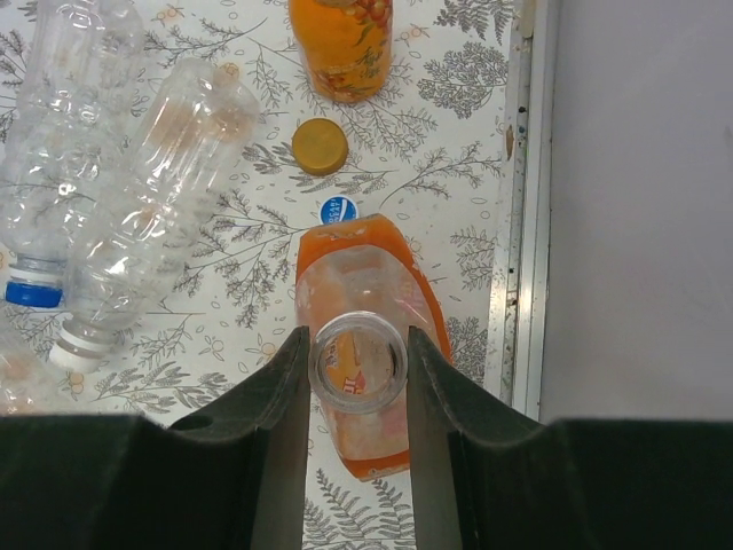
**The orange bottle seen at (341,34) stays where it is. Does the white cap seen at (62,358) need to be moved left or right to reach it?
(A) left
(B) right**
(B) right

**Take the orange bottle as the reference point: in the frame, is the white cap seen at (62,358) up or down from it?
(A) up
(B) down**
(B) down

